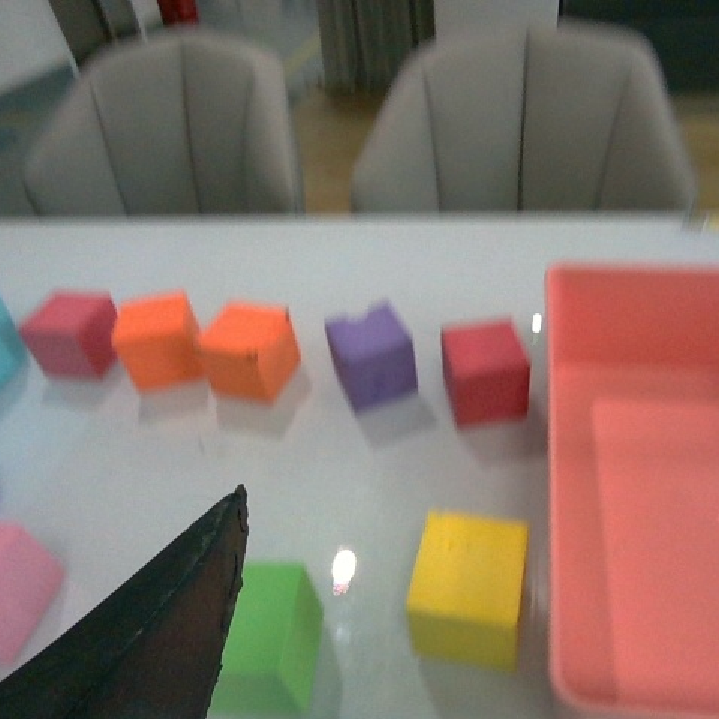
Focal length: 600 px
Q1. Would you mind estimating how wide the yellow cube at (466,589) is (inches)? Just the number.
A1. 2.5

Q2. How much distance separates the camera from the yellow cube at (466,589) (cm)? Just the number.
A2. 33.2

